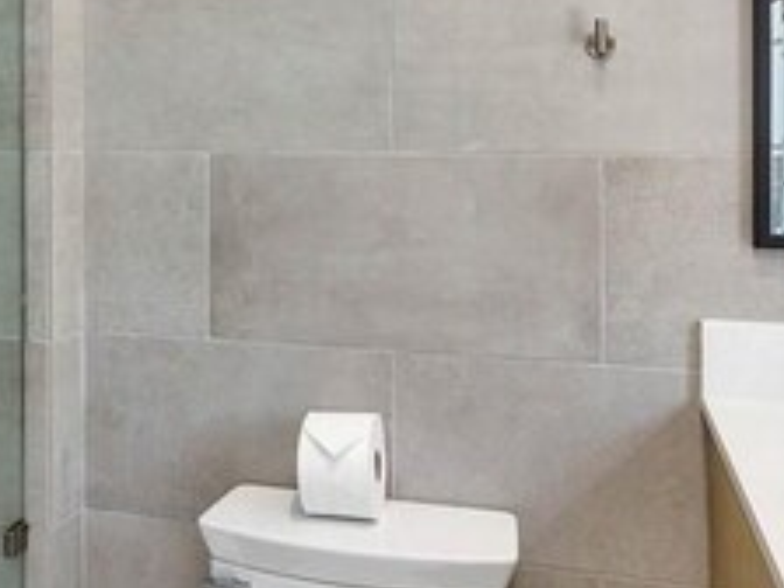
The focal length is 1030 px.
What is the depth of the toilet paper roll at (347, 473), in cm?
137.2
